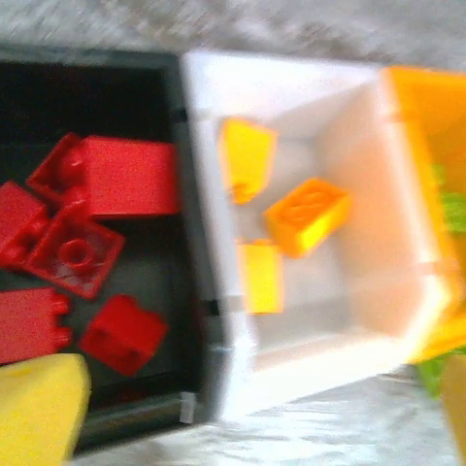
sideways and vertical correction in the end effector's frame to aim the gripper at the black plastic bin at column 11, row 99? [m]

0.117 meters left, 0.052 meters up

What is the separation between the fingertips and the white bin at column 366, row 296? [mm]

~174 millimeters

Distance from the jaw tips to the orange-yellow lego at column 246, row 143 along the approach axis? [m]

~0.166 meters

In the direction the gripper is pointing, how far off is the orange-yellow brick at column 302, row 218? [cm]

~14.9 centimeters

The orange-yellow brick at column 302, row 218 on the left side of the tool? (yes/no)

No

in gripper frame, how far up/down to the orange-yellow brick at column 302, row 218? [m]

0.022 meters down

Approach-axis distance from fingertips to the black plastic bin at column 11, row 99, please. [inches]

~4.5 inches

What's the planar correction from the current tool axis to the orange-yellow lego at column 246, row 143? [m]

0.009 meters left, 0.021 meters up

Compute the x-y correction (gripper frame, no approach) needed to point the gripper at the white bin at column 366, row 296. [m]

0.070 meters right, 0.074 meters down

